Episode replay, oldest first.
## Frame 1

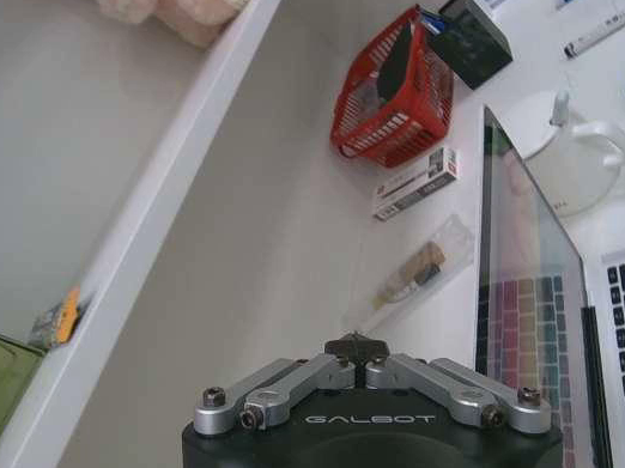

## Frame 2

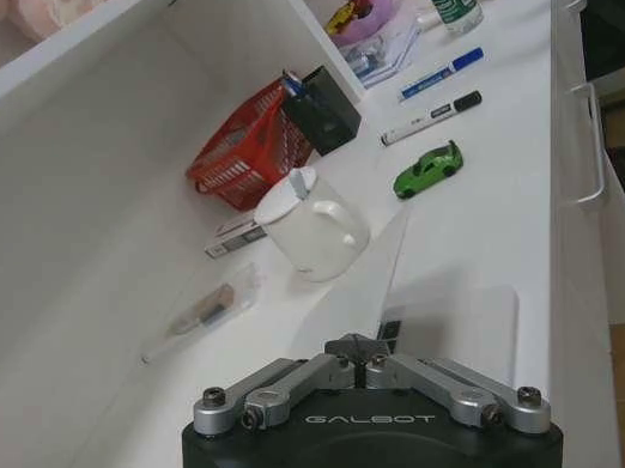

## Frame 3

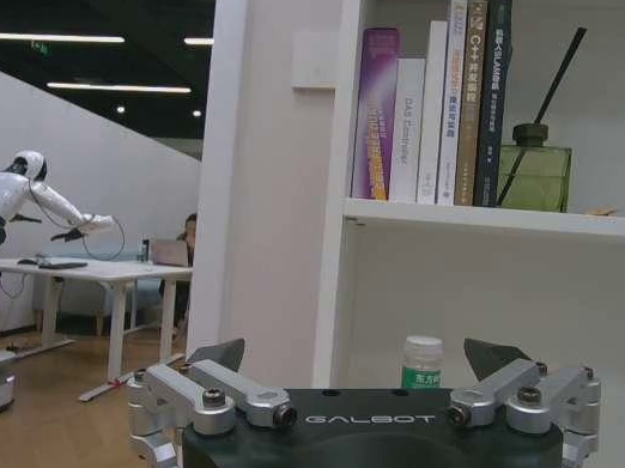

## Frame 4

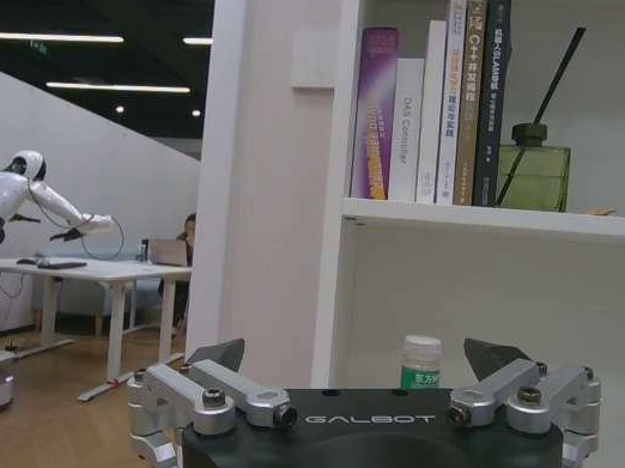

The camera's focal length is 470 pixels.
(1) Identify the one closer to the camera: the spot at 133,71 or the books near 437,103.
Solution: books near 437,103
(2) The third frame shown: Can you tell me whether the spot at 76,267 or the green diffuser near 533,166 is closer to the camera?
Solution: green diffuser near 533,166
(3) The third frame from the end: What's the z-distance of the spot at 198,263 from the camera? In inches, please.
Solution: 33.8
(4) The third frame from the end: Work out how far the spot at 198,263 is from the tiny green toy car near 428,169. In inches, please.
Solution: 19.2
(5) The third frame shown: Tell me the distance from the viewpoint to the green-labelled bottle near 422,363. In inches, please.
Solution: 19.0
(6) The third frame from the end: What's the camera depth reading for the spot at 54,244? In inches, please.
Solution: 27.3
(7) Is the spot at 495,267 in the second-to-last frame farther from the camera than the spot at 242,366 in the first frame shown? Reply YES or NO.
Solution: YES
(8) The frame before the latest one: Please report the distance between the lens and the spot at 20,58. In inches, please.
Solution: 248.6
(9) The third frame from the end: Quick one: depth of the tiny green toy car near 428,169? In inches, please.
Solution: 20.9
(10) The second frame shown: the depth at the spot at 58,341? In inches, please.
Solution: 26.3
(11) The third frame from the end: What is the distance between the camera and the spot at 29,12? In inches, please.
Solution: 23.3
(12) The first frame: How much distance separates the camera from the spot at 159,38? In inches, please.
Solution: 22.8
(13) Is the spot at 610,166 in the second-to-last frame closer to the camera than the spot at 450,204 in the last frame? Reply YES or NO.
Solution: NO
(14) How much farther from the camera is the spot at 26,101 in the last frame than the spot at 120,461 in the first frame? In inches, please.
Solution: 135.7
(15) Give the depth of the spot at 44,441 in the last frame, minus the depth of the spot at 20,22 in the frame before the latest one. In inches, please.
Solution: -150.9
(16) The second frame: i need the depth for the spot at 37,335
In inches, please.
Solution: 25.7
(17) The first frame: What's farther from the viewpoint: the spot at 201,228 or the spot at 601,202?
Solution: spot at 201,228
